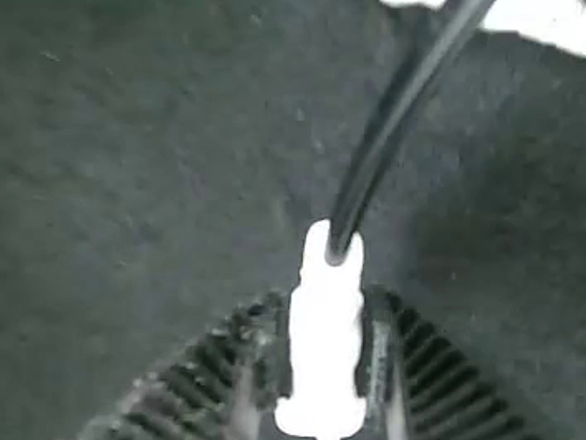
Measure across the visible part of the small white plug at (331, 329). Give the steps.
Real span ≈ 3.1 cm
Opposite edges: (315, 439), (341, 263)
Span in pixels = √((341 - 315)² + (439 - 263)²) = 178 px
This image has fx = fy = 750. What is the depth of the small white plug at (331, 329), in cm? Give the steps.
Depth = focal length × real span / span in pixels = 750 × 3.1 / 178 = 13.1 cm
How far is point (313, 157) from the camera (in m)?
0.150
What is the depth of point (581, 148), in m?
0.146
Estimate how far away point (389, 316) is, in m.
0.125
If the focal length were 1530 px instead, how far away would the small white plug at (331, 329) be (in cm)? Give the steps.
Depth = focal length × real span / span in pixels = 1530 × 3.1 / 178 = 26.6 cm
